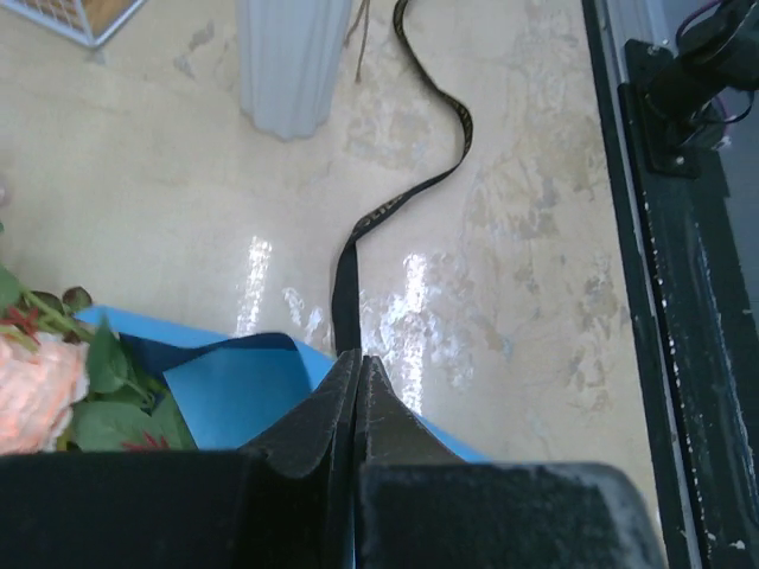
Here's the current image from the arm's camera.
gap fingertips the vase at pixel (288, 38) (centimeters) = 26.5
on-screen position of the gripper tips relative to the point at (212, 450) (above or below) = above
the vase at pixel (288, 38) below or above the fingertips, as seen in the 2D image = above
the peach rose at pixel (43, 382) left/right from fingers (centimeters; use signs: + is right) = -17.0
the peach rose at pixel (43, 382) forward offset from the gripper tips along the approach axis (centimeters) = 4.3
